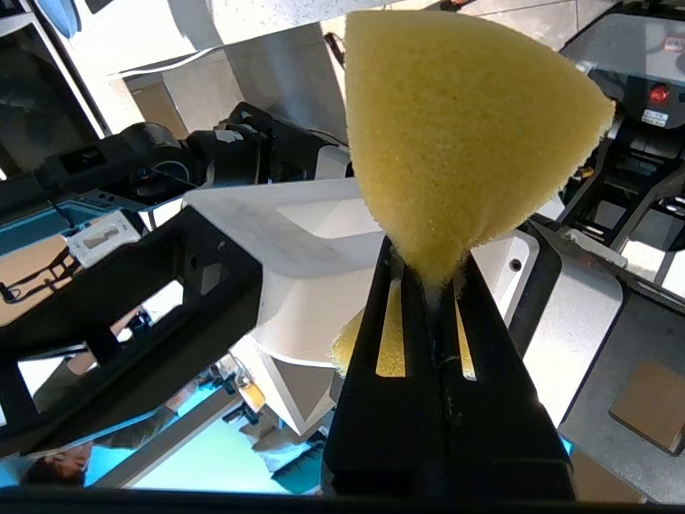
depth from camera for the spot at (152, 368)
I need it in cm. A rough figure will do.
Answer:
24 cm
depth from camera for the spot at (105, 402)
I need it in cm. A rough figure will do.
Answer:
23 cm
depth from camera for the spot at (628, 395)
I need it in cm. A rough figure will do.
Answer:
33 cm
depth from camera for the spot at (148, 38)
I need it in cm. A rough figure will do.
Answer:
75 cm
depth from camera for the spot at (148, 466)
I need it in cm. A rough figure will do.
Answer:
332 cm
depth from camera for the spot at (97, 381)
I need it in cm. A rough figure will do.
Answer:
23 cm
